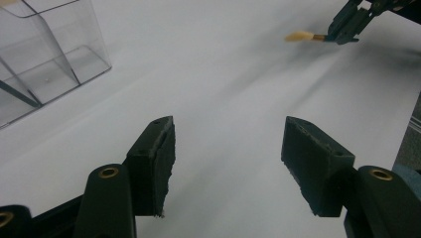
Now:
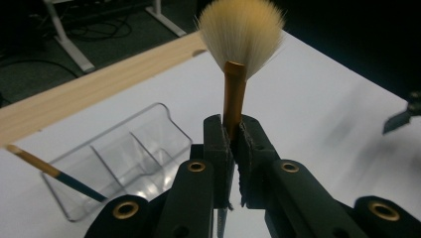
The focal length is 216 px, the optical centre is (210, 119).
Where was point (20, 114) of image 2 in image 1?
out of view
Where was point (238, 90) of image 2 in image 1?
moved
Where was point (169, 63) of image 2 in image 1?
out of view
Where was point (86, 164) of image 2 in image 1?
out of view
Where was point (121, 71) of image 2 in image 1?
out of view
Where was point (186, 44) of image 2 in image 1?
out of view
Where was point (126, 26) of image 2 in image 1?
out of view
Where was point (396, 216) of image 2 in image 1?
on the gripper
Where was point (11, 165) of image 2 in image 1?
out of view
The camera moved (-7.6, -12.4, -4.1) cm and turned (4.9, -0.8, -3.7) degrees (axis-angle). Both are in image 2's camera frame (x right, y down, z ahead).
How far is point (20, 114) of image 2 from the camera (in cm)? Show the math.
In image 1: out of view, so can't triangulate
Depth ≈ 34.7 cm
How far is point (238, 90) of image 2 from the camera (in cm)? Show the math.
In image 1: it moved, so can't triangulate
Depth ≈ 9.1 cm
